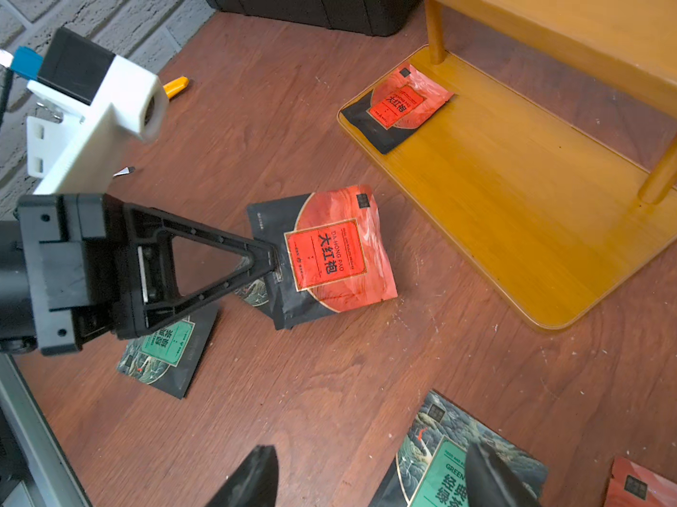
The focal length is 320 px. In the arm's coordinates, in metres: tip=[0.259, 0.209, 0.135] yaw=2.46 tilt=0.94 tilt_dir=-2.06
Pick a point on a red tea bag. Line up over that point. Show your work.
Red tea bag: pixel (336, 253)
Where the gripper would land: (422, 457)
Gap right in the picture ≈ -0.050 m
Gap up in the picture ≈ 0.124 m
Picture right, in the arm's axes = (cos(yaw), sin(yaw)) = (cos(2.46), sin(2.46)) = (-0.777, 0.630)
Picture up, in the arm's axes = (-sin(yaw), cos(yaw)) = (-0.630, -0.777)
Move = gap right × picture right + gap up × picture up = -0.050 × (-0.777, 0.630) + 0.124 × (-0.630, -0.777) = (-0.039, -0.128) m
Target = tip + move = (0.259, 0.209) + (-0.039, -0.128) = (0.220, 0.081) m
Distance to move = √((-0.039)² + (-0.128)²) = 0.134 m
Lined up before the move (within 0.02 m)? 0.134 ≥ 0.02, so no
